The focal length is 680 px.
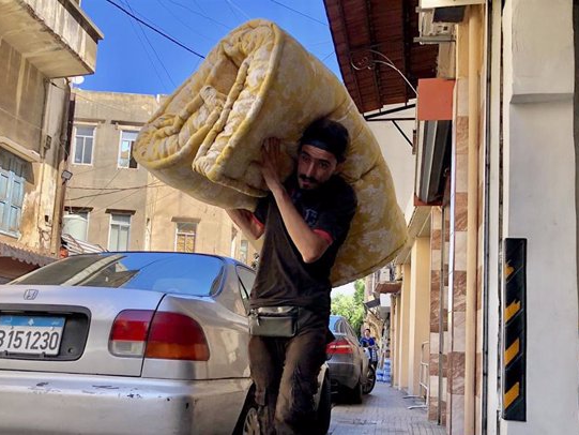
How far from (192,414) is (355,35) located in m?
6.18

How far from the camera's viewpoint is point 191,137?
9.20 ft

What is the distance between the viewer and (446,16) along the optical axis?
5.36m

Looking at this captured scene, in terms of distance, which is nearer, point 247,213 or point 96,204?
point 247,213

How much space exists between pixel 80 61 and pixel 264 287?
50.7ft

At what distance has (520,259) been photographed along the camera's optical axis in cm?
262

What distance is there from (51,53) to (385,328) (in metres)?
24.4

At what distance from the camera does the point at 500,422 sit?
2653 mm

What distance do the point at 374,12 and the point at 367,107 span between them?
327 cm

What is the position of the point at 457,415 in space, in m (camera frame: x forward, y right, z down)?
(5.46, 1.34, 1.58)

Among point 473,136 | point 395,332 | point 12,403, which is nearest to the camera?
point 12,403

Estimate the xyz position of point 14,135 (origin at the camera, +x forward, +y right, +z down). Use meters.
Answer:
(15.71, -6.49, -1.93)

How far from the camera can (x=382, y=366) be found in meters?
25.7

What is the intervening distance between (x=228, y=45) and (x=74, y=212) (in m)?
26.1

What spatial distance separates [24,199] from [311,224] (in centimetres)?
1526

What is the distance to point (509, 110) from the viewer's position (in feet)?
9.00

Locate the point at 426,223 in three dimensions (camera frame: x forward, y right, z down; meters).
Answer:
(12.09, 2.42, 0.10)

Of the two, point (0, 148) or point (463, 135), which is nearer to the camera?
point (463, 135)

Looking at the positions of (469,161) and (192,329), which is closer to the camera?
(192,329)

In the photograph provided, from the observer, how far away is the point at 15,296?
3.27 metres

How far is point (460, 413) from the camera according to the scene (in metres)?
5.45

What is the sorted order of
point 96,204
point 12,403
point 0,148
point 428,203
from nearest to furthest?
point 12,403
point 428,203
point 0,148
point 96,204

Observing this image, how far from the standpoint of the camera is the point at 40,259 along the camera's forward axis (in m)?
15.5
